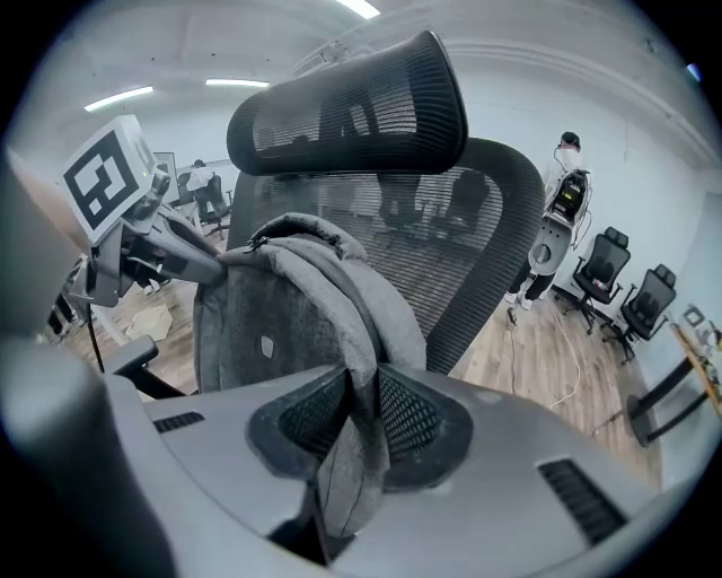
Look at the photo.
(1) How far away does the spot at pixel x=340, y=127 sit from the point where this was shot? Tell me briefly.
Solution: Maybe 15.0 cm.
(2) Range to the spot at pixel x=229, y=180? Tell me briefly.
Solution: Depth: 335.0 cm.
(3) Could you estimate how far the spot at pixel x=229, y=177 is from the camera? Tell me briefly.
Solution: It's roughly 332.0 cm from the lens.
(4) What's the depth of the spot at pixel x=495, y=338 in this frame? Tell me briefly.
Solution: That's 104.5 cm.
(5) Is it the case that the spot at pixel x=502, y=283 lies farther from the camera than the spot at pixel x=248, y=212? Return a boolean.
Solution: false
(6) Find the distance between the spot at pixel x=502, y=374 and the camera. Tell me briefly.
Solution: About 81.0 cm.
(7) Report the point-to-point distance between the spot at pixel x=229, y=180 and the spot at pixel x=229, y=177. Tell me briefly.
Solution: Around 5.9 cm.
